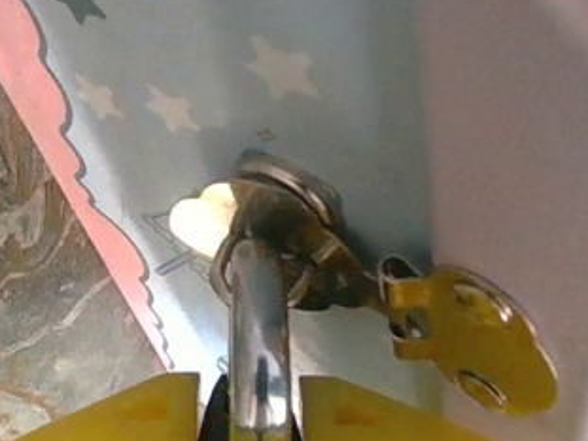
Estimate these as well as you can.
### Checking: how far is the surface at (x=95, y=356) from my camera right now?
0.128 metres

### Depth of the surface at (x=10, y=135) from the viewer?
0.095 metres

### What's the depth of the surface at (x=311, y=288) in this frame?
0.098 metres

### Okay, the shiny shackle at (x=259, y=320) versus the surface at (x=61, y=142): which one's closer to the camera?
The shiny shackle at (x=259, y=320)

